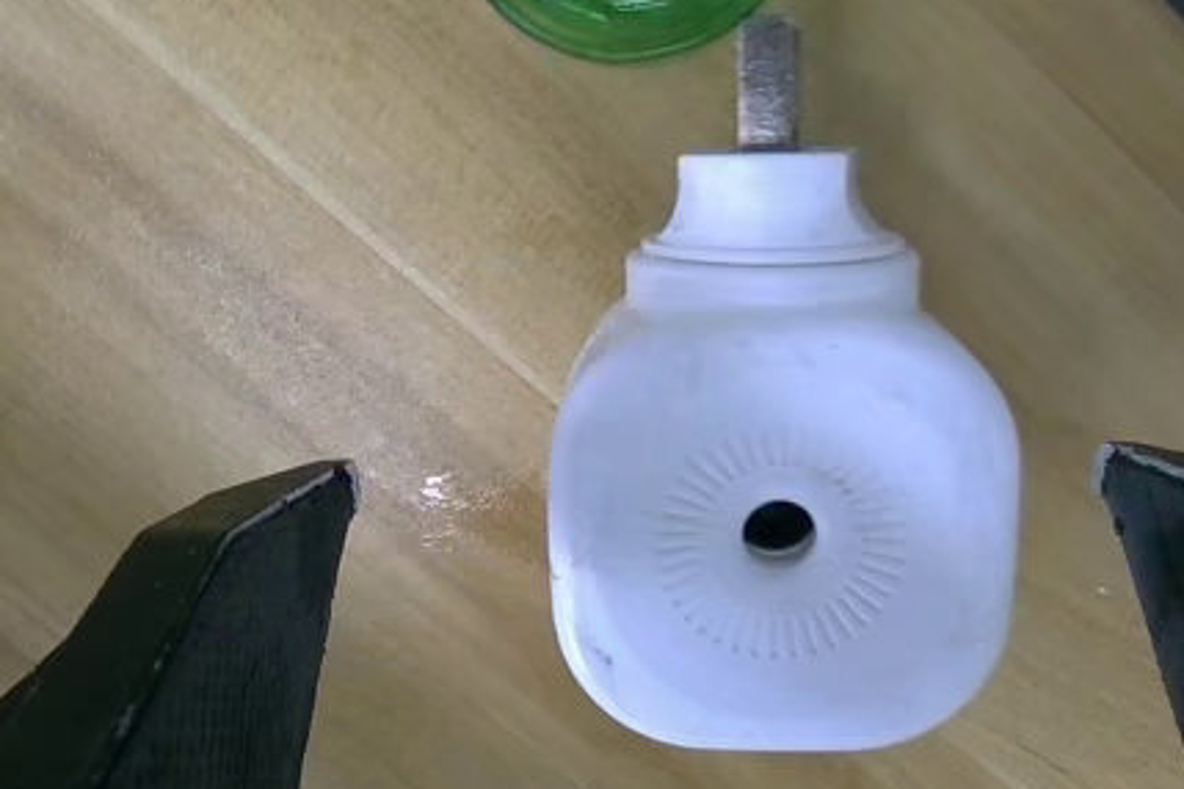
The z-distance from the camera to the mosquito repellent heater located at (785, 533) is 11.1cm.
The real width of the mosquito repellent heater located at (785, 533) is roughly 4.3cm.
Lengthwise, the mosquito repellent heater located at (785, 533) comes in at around 7.9cm.
